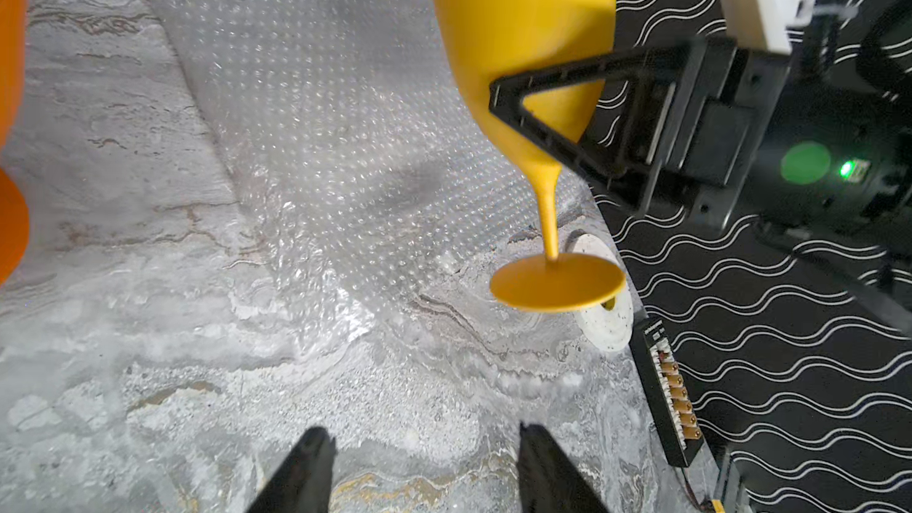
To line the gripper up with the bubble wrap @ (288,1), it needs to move 11 cm left.
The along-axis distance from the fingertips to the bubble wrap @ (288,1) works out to 29 cm.
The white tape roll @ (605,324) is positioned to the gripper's right.
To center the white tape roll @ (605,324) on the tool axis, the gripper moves 19 cm right and 21 cm down.
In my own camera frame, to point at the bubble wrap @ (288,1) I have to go up.
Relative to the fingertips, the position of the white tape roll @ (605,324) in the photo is higher.
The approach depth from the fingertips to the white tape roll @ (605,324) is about 30 cm.
